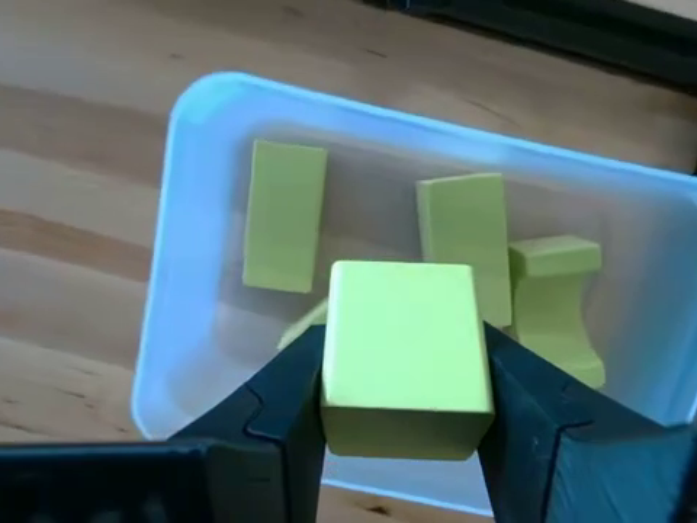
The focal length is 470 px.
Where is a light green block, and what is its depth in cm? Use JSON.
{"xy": [289, 166], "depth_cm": 19.1}
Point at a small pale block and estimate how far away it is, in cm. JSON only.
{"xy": [461, 201], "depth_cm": 18.5}
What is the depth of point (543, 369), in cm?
8.0
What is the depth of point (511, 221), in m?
0.214
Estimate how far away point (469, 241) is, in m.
0.187
